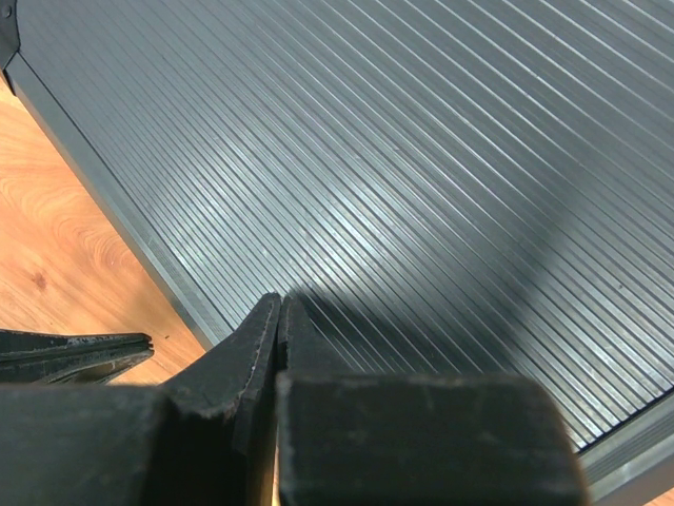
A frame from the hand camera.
Question: Now find how far the spot at <65, 242> is from the spot at <632, 481>.
(A) 23.1 centimetres (B) 35.6 centimetres
Answer: (B) 35.6 centimetres

Question: In this photo, does the spot at <65, 242> lie less than 20 centimetres from the point the shot was taken from?
(A) No (B) Yes
Answer: (A) No

Question: How distant is the spot at <598, 28> from the spot at <503, 166>?
(A) 4.0 centimetres (B) 2.2 centimetres
Answer: (A) 4.0 centimetres

Question: Could you estimate how far the spot at <598, 28> is from the camera?
(A) 11.8 centimetres (B) 6.8 centimetres
Answer: (A) 11.8 centimetres

Question: Tell me how far it is between the spot at <662, 468> and the spot at <396, 344>.
(A) 6.9 centimetres (B) 12.5 centimetres
Answer: (A) 6.9 centimetres

Question: depth of the spot at <396, 344>
(A) 3.5 centimetres (B) 5.5 centimetres (C) 13.8 centimetres (D) 8.7 centimetres
Answer: (C) 13.8 centimetres

Question: What distance separates the spot at <662, 468> from the camera?
(A) 5.8 centimetres (B) 11.6 centimetres
Answer: (B) 11.6 centimetres

